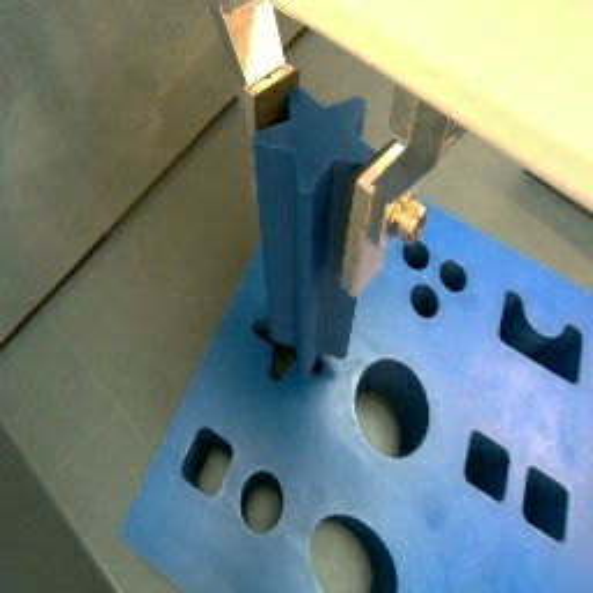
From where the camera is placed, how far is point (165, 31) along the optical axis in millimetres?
303

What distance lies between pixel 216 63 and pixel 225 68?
1.0 cm

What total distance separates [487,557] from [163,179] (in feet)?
1.015

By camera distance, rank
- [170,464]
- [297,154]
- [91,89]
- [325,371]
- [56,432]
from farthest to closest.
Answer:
[91,89], [56,432], [325,371], [170,464], [297,154]

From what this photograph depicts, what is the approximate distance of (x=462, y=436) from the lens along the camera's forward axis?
8.03 inches

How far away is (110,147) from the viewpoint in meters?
0.287

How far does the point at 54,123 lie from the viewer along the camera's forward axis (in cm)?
26.2

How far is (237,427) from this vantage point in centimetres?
20.0

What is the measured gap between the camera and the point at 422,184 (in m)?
0.333

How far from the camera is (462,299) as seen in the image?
0.770 ft

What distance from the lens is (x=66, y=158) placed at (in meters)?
0.269

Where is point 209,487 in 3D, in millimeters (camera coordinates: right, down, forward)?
(-51, 91, 232)

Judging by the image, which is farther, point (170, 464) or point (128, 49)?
point (128, 49)

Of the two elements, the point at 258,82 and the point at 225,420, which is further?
the point at 225,420

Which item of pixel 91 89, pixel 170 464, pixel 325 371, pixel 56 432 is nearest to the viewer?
pixel 170 464

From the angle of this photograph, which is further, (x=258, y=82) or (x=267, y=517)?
(x=267, y=517)

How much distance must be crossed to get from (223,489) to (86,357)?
0.140 m

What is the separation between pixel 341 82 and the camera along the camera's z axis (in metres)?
0.374

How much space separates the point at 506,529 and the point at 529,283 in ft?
0.400

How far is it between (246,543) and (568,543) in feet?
0.548

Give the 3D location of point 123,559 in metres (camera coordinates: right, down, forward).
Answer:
(-0.101, 0.119, 0.218)

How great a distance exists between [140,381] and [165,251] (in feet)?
0.270

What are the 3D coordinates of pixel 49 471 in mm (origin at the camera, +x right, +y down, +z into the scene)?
(-156, 84, 233)
